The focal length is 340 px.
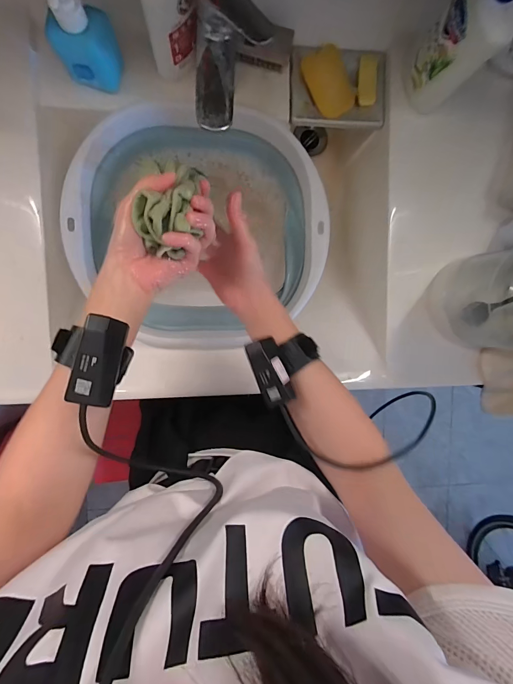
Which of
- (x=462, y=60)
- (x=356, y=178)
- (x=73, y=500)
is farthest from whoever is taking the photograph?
(x=356, y=178)

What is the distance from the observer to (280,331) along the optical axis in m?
0.39

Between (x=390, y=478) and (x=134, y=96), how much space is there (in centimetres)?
59.9

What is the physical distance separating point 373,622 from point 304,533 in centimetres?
5.5

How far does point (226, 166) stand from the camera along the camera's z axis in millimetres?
533

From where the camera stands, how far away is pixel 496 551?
156.5cm

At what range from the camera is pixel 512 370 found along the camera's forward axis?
19.61 inches

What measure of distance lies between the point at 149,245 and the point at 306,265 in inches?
10.20

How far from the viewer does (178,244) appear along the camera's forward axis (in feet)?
1.01

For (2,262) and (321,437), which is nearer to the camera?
(321,437)

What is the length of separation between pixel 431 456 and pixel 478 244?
105.3 cm

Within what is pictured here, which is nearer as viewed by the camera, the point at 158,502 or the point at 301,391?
the point at 158,502

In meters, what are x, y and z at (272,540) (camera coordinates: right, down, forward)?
(0.010, 0.119, 0.207)

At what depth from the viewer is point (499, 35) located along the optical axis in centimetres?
35.4

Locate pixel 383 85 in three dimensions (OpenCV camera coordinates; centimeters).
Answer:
(18.2, -36.8, 49.3)

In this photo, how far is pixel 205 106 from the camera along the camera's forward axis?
1.228ft

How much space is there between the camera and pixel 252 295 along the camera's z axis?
1.278ft

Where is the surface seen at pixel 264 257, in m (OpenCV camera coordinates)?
(0.014, -0.137, 0.555)

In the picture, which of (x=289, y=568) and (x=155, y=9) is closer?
(x=289, y=568)

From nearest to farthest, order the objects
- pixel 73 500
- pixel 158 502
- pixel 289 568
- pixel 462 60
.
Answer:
pixel 289 568 → pixel 158 502 → pixel 73 500 → pixel 462 60

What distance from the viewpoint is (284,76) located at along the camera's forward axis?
1.571 feet

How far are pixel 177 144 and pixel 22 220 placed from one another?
0.818 feet

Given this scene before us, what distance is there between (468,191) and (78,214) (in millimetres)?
578
